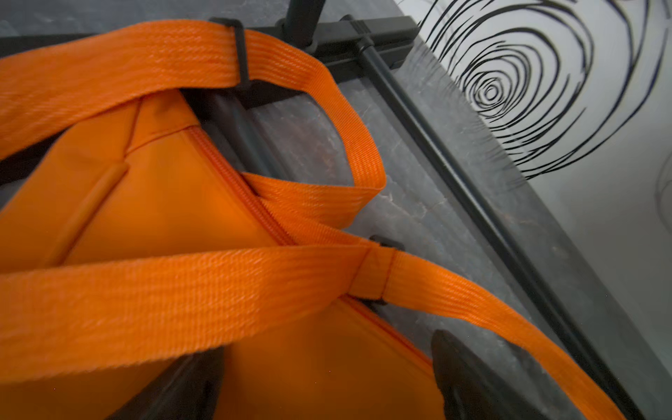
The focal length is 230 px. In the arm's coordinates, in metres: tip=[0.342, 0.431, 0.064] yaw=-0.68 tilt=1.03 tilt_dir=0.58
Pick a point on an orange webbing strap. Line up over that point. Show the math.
Orange webbing strap: pixel (66, 82)
Going straight down, the gripper lands at: (291, 343)
Gap right in the picture ~ -0.116 m
Gap up in the picture ~ 0.083 m
Picture right, in the arm's axes = (cos(yaw), sin(yaw)) = (cos(-0.68), sin(-0.68)) = (0.778, -0.629)
Picture up, in the arm's axes = (-sin(yaw), cos(yaw)) = (0.629, 0.778)
Move = gap right * picture right + gap up * picture up = -0.116 * (0.778, -0.629) + 0.083 * (0.629, 0.778) = (-0.038, 0.138) m
Target = tip + move = (0.342, 0.431) + (-0.038, 0.138) = (0.304, 0.569) m
Length of the move = sqrt((-0.038)**2 + 0.138**2) = 0.143 m
Lined up to begin with (within 0.02 m)? 0.143 >= 0.02, so no
